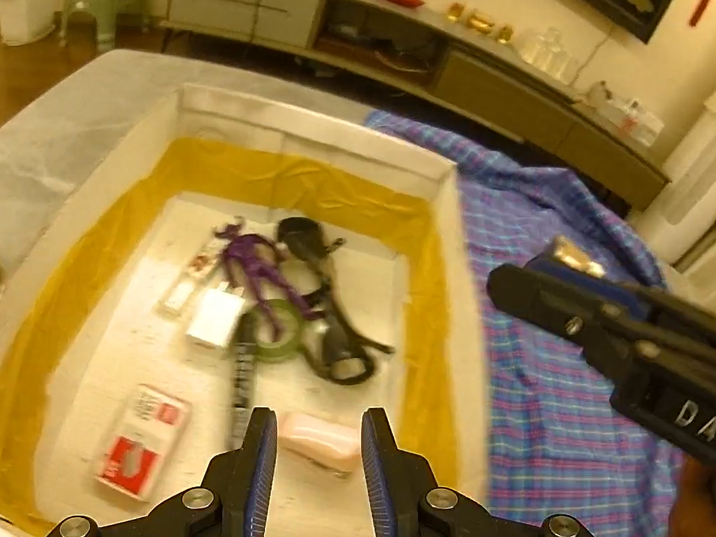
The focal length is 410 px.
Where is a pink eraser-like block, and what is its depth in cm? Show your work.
Pixel: (321, 446)
Endpoints: (315, 463), (324, 419)
Apparent size = √((324 - 315)² + (463 - 419)²) = 45 px
True size ≈ 2.7 cm
Distance = focal length × true size / apparent size = 410 × 2.7 / 45 = 24.6 cm
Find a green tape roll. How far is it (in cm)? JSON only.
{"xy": [284, 333], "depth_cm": 29.0}
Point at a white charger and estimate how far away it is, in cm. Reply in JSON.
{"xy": [214, 319], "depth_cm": 27.8}
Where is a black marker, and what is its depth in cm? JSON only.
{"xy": [244, 379], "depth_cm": 26.1}
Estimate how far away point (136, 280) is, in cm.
30.0
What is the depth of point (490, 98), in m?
1.280
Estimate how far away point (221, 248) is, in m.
0.325
